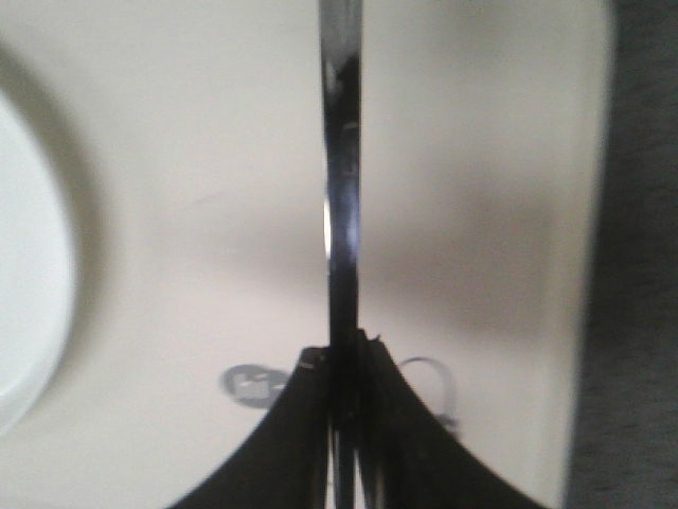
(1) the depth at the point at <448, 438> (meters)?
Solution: 0.077 m
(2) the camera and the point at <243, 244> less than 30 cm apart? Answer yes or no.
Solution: Yes
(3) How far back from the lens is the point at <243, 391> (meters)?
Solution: 0.205 m
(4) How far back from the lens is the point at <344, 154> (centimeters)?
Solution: 10.9 cm
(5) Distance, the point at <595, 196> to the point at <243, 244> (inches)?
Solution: 5.1 in
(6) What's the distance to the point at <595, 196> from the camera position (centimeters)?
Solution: 18.7 cm
